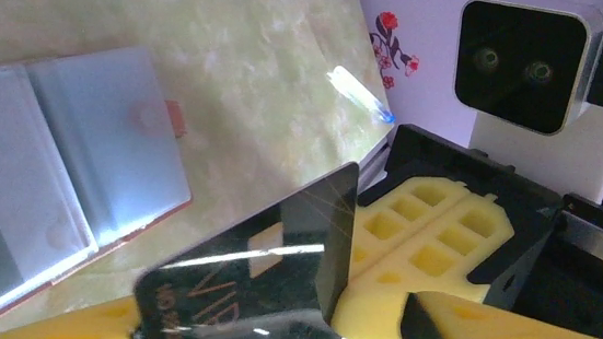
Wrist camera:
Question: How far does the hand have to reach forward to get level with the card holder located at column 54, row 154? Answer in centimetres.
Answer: About 10.4 cm.

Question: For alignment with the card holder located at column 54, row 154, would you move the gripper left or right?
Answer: Left.

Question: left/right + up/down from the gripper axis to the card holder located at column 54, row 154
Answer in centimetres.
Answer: Left by 11.3 cm; down by 2.8 cm.

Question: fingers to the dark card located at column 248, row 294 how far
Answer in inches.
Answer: About 0.5 in.

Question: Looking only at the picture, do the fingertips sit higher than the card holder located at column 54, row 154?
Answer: No.

